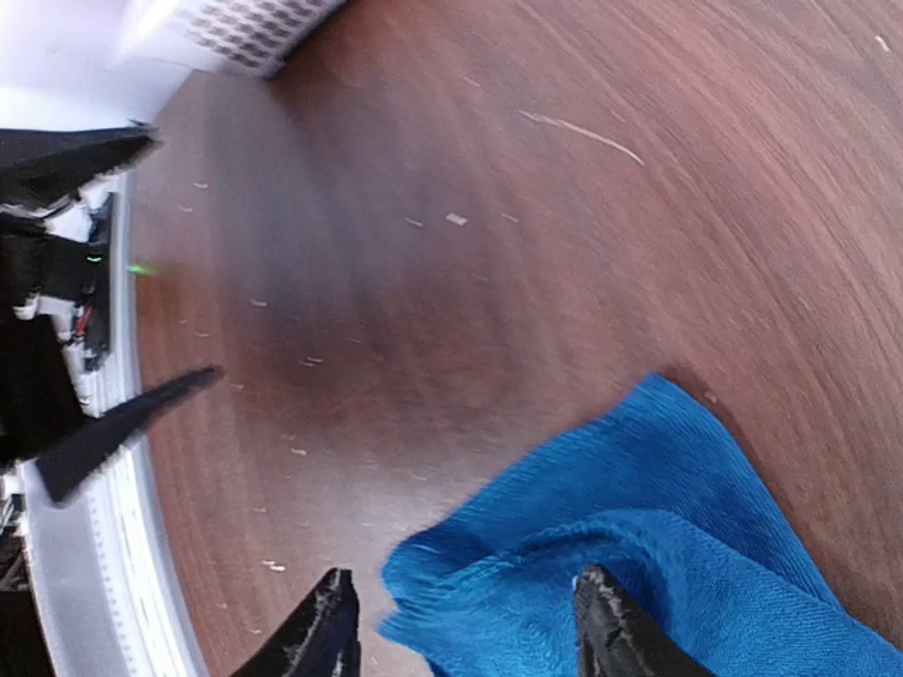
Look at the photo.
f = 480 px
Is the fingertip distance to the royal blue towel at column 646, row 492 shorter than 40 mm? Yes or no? No
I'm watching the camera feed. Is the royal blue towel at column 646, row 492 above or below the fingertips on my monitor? Above
